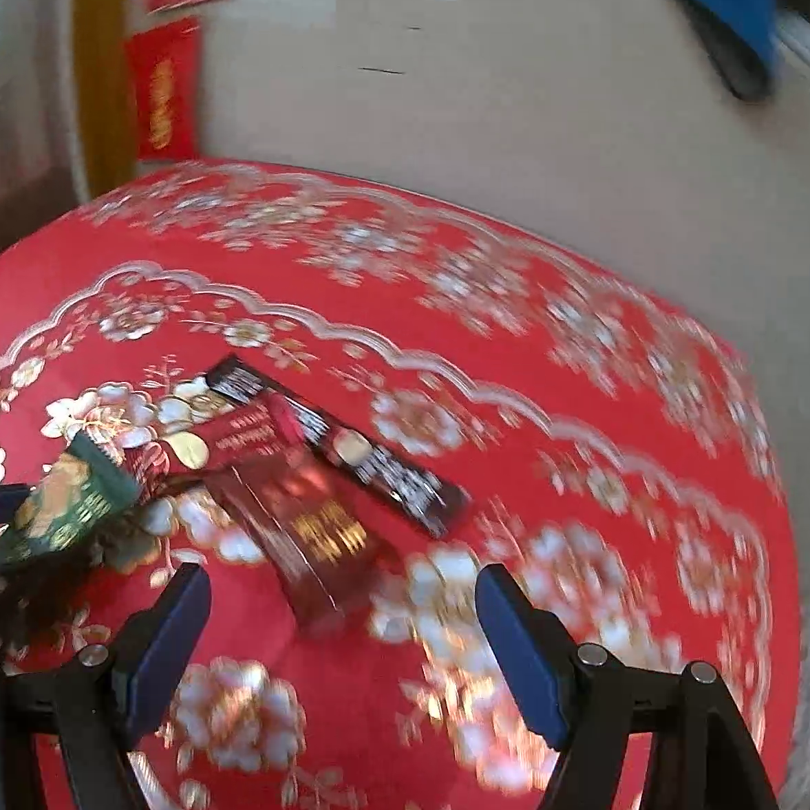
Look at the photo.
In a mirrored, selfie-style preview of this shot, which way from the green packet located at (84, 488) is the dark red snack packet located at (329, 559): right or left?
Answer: Left
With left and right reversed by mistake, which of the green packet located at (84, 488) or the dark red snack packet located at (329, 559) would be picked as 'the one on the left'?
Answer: The dark red snack packet
